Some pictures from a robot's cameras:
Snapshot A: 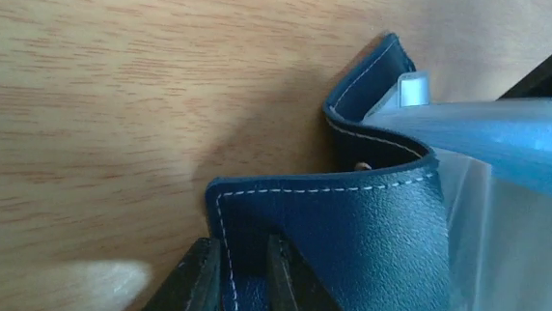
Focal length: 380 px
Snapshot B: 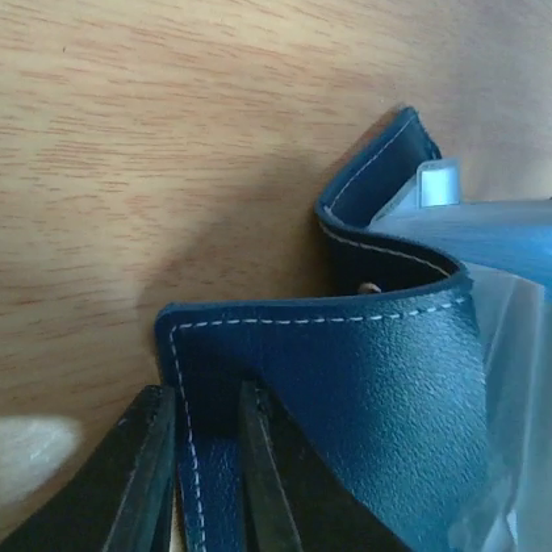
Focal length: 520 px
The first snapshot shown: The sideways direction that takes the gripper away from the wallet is left.
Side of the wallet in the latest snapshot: right.
